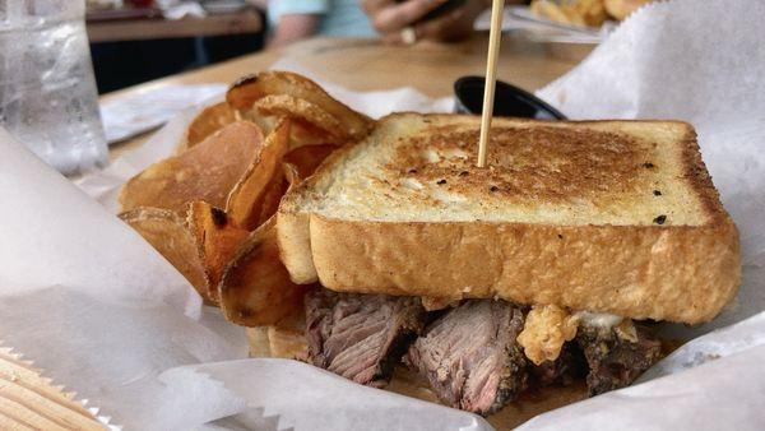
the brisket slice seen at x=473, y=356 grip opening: 0.030m
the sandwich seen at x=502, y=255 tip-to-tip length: 0.121m
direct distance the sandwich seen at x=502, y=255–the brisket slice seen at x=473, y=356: 0.028m
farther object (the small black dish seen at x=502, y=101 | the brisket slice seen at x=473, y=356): the small black dish
